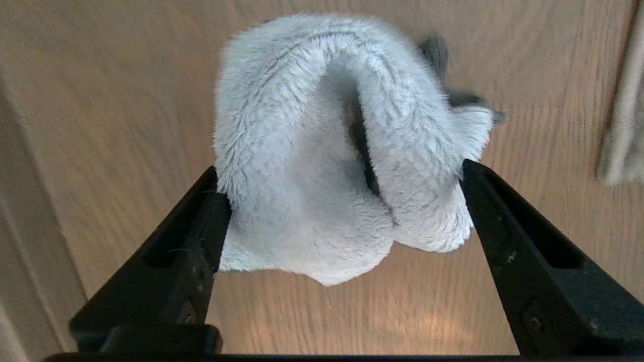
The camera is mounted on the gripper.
Checking: how far is pixel (x=115, y=129) from my camera right now? In metres, please.
=> Roughly 0.219 meters.
Estimate the distance that separates pixel (x=162, y=195) and pixel (x=46, y=302). In metres, please.
=> Roughly 0.124 meters.
What's the camera's distance to pixel (x=535, y=190)? In metres, please.
=> Roughly 0.224 meters.
How far off is pixel (x=115, y=129) from pixel (x=522, y=172)? In metres, please.
=> Roughly 0.274 meters.
Given 0.7 meters, is pixel (x=319, y=331) nearer the camera than that? (yes/no)
=> Yes.
How far from pixel (x=535, y=190) is pixel (x=85, y=249)? In metres, please.
=> Roughly 0.338 meters.
ok so pixel (x=85, y=249) and pixel (x=522, y=172), which one is further away from the camera in this shot
=> Pixel (x=85, y=249).
